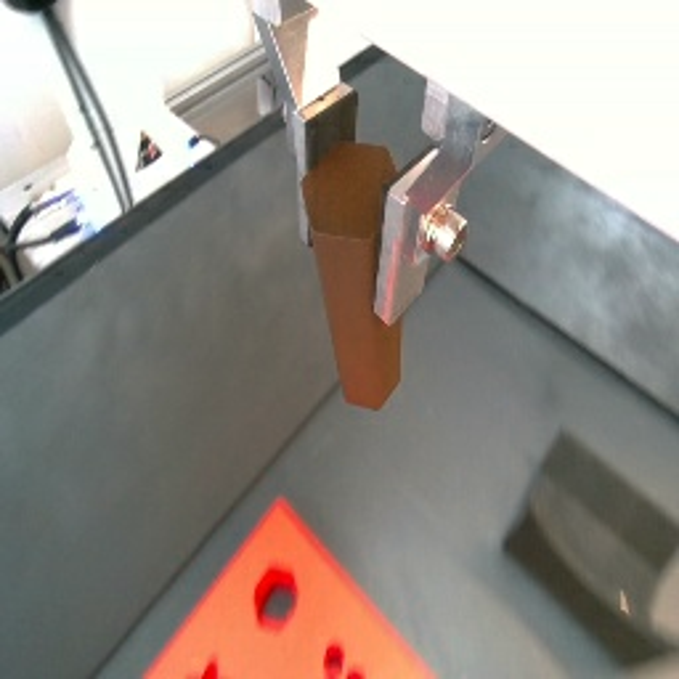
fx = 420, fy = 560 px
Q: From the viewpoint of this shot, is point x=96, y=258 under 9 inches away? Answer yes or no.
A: No.
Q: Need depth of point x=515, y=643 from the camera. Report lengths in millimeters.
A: About 356 millimeters.
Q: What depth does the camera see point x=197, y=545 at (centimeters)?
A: Maybe 38.9 centimeters.
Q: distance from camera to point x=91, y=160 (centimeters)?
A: The depth is 48.7 centimeters.
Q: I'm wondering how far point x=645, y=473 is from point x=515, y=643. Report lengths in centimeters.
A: roughly 20.5 centimeters
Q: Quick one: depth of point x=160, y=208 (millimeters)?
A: Approximately 382 millimeters.
